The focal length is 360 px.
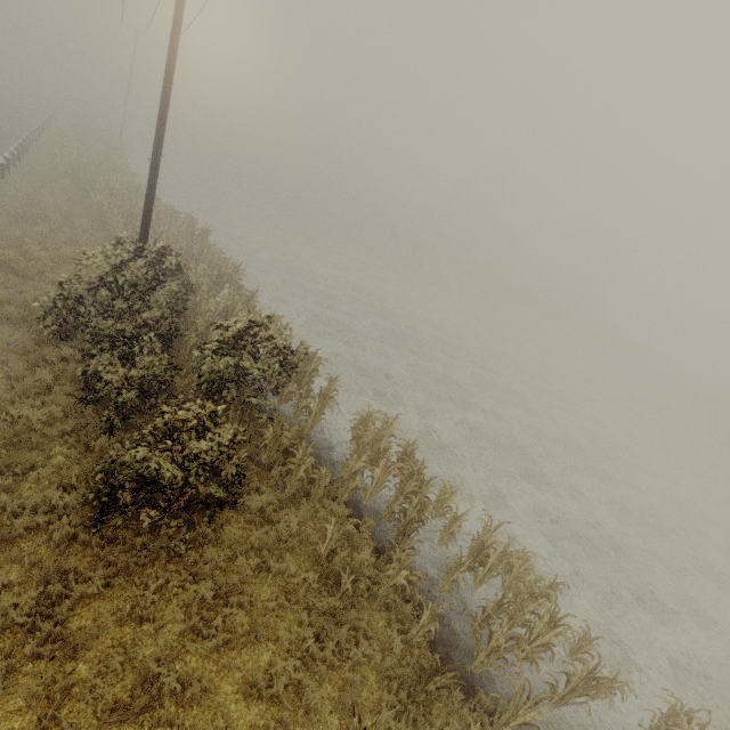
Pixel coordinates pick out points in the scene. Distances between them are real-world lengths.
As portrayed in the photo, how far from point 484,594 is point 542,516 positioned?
5260mm

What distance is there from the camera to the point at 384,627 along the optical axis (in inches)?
308

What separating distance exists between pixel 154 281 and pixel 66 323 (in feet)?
9.50

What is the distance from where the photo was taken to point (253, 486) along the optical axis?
941 centimetres

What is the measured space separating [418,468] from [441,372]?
11841 millimetres

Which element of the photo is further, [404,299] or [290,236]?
[290,236]

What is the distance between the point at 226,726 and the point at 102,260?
1172 cm

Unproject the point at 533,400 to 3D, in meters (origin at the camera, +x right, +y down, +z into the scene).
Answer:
(10.95, 2.34, 23.75)

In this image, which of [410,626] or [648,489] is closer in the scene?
[410,626]

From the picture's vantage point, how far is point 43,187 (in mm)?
22812

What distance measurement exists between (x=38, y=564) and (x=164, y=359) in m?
4.84

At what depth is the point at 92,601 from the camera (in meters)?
6.36

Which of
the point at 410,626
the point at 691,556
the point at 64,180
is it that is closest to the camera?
the point at 410,626

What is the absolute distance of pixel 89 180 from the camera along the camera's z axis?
23.2 m

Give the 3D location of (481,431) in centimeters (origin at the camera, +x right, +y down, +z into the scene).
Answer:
(560, 319, 1747)

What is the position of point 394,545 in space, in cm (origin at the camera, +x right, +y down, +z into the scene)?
(69, 430, 869)

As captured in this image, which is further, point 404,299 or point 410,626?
point 404,299

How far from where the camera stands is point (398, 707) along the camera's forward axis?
6.31m

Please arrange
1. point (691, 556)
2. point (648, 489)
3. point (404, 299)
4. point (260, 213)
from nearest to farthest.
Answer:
point (691, 556)
point (648, 489)
point (404, 299)
point (260, 213)

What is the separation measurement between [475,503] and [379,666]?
6.89 metres
